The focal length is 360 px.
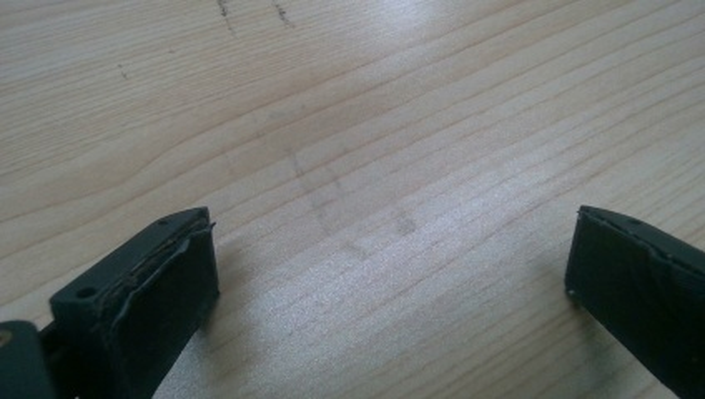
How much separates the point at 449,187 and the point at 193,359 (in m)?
0.08

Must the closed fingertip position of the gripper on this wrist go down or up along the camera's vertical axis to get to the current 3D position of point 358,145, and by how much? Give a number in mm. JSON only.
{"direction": "up", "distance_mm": 25}

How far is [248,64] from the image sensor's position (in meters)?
0.13

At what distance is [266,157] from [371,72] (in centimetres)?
5.0

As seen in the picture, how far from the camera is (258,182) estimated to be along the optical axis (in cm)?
11.1

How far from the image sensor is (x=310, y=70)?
0.13 metres

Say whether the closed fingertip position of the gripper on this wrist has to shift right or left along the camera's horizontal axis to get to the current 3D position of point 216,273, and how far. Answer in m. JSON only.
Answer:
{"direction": "left", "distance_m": 0.047}

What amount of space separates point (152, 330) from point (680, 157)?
153mm

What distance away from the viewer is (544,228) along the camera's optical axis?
0.10 meters

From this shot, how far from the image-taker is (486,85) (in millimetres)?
127

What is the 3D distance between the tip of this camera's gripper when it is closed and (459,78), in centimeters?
6.0

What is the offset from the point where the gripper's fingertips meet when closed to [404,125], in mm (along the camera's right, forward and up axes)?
(8, 6, 32)

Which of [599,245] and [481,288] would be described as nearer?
[599,245]

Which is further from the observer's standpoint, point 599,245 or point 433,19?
point 433,19

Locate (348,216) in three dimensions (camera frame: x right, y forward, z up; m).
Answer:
(-0.001, 0.106, -0.005)

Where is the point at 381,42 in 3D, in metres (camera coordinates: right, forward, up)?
(0.011, 0.137, 0.060)

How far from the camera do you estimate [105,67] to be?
13.3 cm

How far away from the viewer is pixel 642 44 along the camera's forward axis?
136 millimetres

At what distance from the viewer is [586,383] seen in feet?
0.28

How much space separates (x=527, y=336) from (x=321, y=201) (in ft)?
0.22

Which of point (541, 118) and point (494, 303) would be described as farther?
point (541, 118)

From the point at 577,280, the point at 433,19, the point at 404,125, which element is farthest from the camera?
the point at 433,19

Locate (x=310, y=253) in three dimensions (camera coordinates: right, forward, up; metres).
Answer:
(-0.012, 0.101, -0.015)

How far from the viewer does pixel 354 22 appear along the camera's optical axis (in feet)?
0.47

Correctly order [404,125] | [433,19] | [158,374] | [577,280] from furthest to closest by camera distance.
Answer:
[433,19] > [404,125] > [577,280] > [158,374]

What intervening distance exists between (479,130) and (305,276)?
0.240 ft

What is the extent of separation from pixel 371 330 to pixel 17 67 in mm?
159
